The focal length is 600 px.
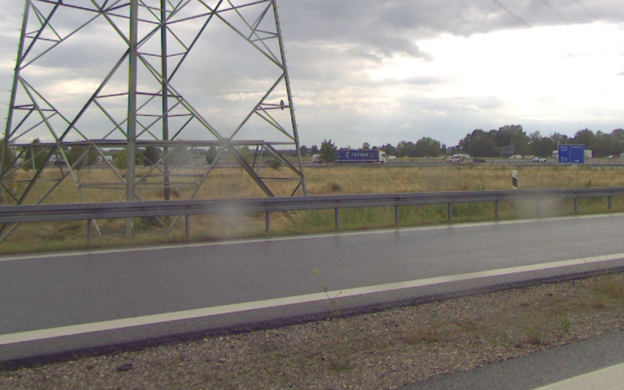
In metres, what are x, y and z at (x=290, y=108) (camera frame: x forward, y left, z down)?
(27.35, 1.01, -3.78)

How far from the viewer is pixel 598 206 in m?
21.2

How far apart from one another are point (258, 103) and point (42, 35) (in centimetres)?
1058

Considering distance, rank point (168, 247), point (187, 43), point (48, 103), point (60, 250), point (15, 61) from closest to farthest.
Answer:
point (60, 250), point (168, 247), point (15, 61), point (48, 103), point (187, 43)

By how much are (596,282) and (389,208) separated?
1195 cm

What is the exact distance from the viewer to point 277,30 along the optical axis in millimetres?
27063

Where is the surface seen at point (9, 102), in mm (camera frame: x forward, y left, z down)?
(25186, 13323, -3873)

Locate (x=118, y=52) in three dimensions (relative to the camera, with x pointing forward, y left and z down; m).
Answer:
(20.40, 6.81, -4.81)

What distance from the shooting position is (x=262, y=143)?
94.1 ft

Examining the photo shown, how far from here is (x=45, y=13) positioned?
78.2 feet

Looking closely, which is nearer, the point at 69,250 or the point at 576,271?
the point at 576,271

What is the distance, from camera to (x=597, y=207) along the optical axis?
20880mm

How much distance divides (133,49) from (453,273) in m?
16.0

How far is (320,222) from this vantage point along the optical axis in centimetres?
1520

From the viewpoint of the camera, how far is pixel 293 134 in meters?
27.4

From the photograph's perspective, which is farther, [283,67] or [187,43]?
[187,43]

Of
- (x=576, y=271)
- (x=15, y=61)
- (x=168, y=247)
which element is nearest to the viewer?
(x=576, y=271)

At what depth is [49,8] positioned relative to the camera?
2364 cm

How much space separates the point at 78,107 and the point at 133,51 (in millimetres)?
3393

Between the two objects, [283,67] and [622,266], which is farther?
[283,67]

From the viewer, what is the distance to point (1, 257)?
30.2 feet

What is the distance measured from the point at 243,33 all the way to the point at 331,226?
16604 mm

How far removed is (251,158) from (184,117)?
16.2ft
